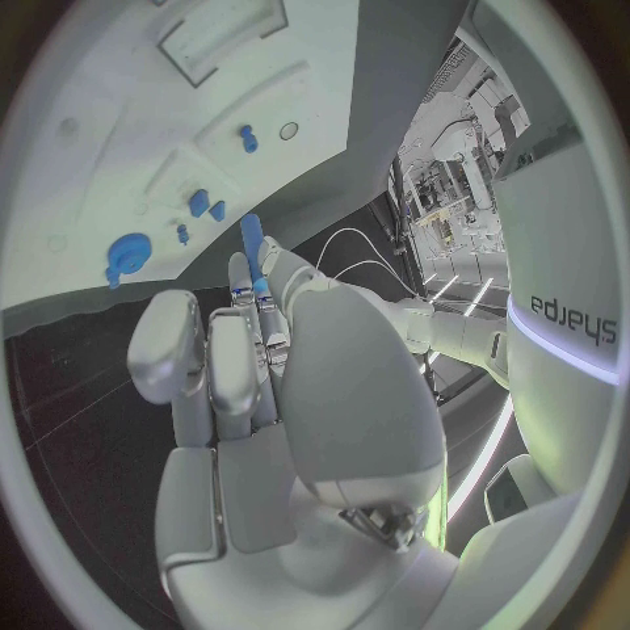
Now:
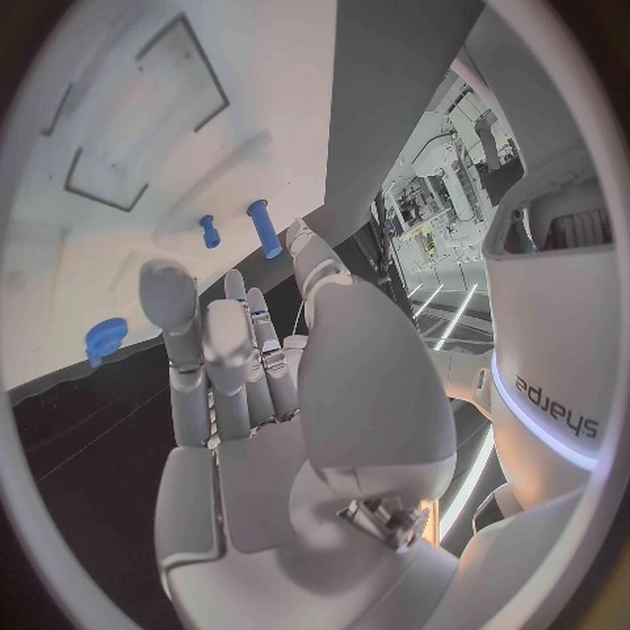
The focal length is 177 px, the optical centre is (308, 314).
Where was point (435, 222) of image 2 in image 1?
[452, 209]
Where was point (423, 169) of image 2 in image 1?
[442, 153]
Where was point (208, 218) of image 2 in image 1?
[247, 128]
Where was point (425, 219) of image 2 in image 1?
[443, 205]
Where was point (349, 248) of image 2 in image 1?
[365, 217]
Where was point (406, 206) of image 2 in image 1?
[424, 191]
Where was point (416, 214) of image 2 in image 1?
[434, 200]
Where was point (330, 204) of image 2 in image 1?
[351, 153]
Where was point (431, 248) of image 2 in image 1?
[448, 236]
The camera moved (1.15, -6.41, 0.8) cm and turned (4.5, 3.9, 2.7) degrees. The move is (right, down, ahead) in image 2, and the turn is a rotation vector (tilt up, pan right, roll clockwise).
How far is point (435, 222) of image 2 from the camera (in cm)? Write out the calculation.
Same point in image 1: (452, 209)
Lens distortion: too large to triangulate
Estimated depth ≈ 262.8 cm
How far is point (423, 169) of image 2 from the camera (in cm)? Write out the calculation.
Same point in image 1: (442, 153)
Lens distortion: too large to triangulate
Estimated depth ≈ 182.5 cm
